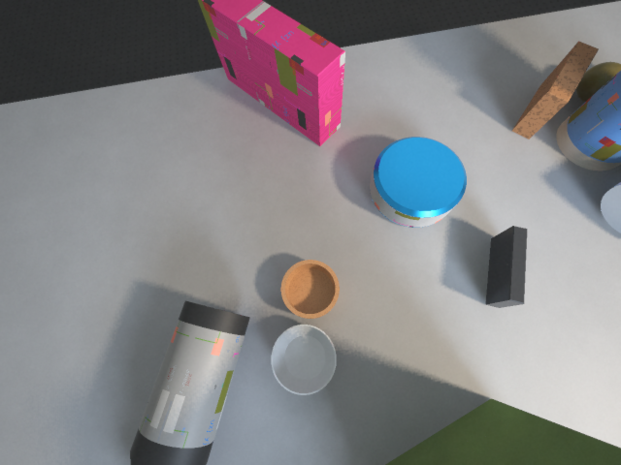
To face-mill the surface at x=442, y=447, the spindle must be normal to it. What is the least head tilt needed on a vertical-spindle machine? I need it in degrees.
90 degrees
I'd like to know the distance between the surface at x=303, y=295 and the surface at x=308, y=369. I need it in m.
0.06 m
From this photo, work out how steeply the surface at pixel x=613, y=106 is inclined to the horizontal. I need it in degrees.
90 degrees
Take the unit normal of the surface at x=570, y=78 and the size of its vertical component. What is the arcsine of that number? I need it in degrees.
90 degrees
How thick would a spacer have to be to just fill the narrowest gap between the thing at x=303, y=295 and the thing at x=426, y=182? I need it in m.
0.08 m
